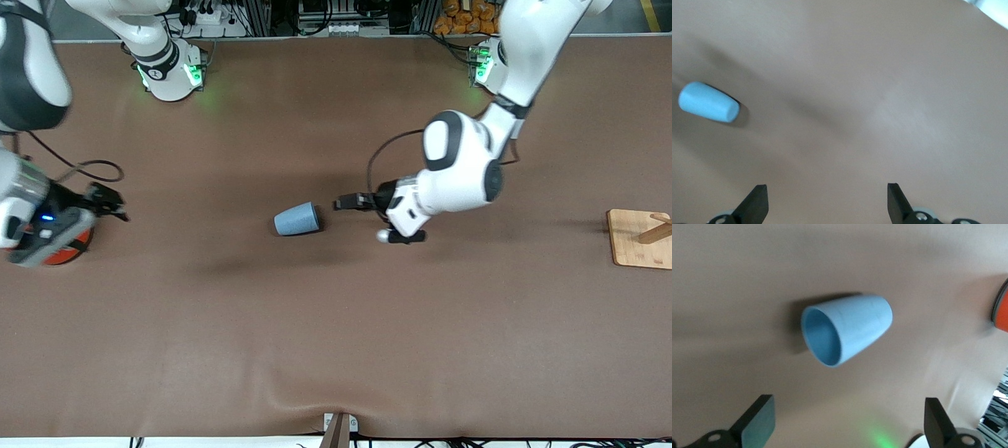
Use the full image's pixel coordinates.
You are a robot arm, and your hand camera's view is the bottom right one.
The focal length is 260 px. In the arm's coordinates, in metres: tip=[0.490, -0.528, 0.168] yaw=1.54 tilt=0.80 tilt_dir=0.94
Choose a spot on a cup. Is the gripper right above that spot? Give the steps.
Cup: at (846, 328)
Going straight down, the gripper lands at: (757, 318)
Gap right in the image ≈ 0.071 m
Gap up in the image ≈ -0.013 m
Image right, in the arm's axes = (cos(yaw), sin(yaw)) = (cos(1.54), sin(1.54)) = (0.031, 1.000)
Image up, in the arm's axes = (-sin(yaw), cos(yaw)) = (-1.000, 0.031)
Move = gap right · image right + gap up · image up = 0.071 · (0.031, 1.000) + (-0.013) · (-1.000, 0.031) = (0.015, 0.071) m
Goal = tip + move = (0.490, -0.528) + (0.015, 0.071) = (0.505, -0.457) m
Distance to move = √(0.015² + 0.071²) = 0.073 m
Lined up (within 0.02 m)? 0.073 ≥ 0.02, so no
